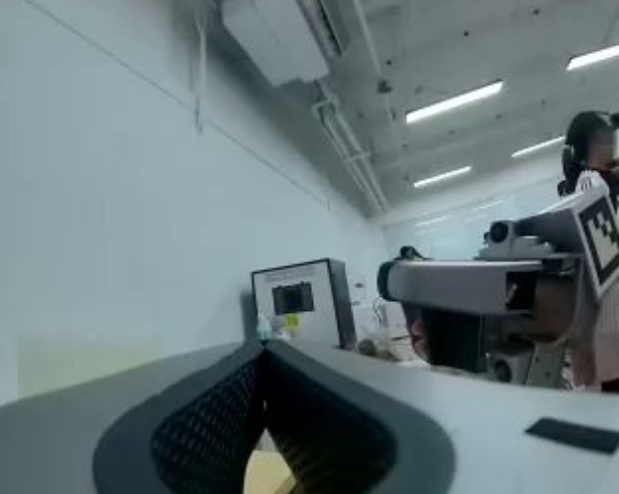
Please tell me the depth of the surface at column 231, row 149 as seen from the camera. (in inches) 70.9 in.
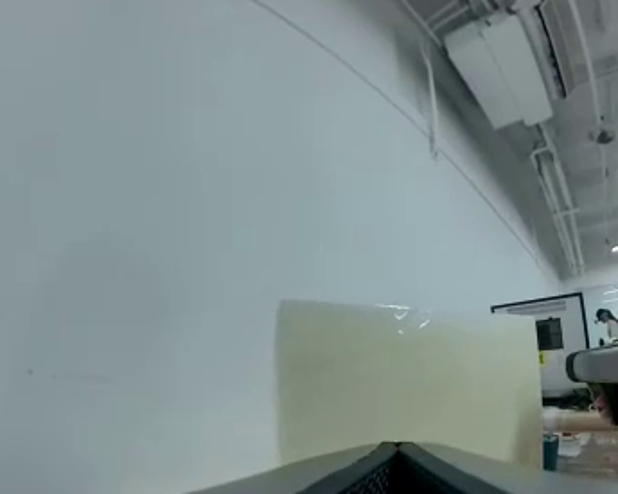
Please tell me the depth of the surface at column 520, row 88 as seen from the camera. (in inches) 60.8 in.
